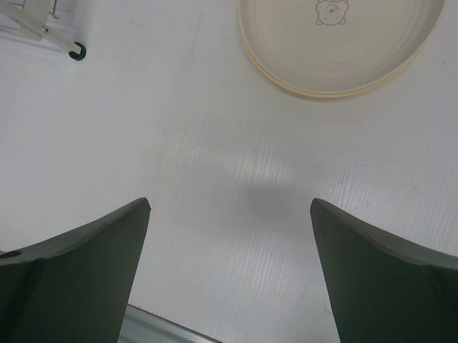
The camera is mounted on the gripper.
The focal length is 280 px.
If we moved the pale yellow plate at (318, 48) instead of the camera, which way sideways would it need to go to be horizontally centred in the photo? left
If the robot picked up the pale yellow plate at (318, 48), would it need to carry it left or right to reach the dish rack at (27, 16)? left
